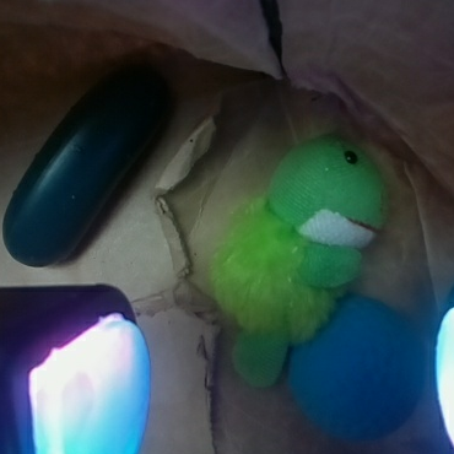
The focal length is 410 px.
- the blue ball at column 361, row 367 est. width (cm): 4
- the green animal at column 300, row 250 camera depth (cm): 11
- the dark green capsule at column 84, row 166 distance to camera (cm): 12
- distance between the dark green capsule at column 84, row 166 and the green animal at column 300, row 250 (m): 0.07
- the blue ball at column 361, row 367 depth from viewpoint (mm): 109
